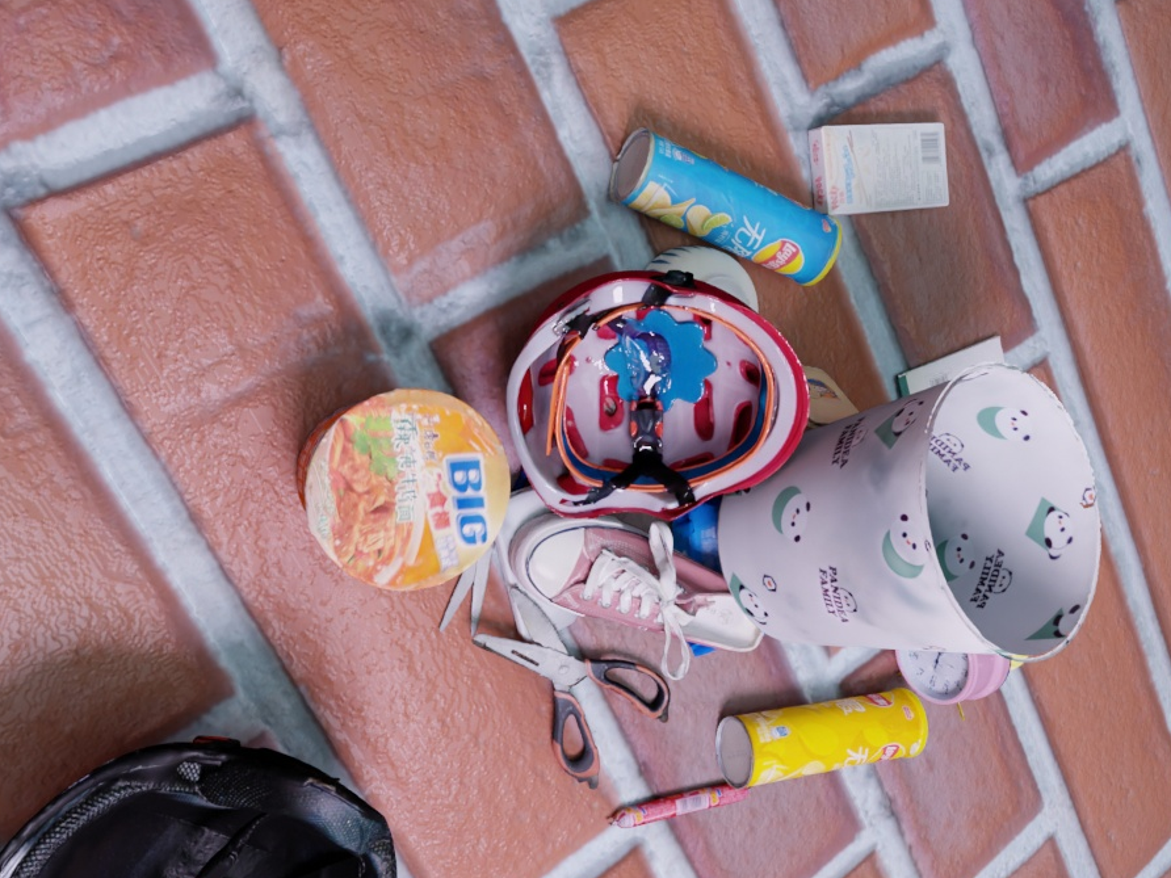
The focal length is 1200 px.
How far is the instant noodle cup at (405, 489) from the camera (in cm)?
92.7
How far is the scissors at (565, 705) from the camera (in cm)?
106.8
